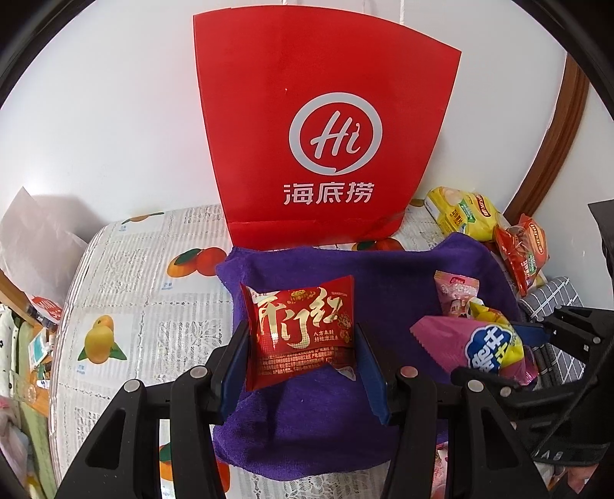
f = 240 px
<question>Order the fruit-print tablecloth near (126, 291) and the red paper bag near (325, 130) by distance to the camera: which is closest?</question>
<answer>the red paper bag</answer>
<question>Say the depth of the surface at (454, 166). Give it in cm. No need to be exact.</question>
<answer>35cm</answer>
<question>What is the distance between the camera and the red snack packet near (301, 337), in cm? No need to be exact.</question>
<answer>10cm</answer>
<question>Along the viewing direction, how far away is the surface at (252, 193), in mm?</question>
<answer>224mm</answer>
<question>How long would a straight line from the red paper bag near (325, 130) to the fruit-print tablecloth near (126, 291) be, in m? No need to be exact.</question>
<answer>0.30m</answer>
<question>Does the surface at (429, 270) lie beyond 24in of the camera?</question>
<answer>no</answer>
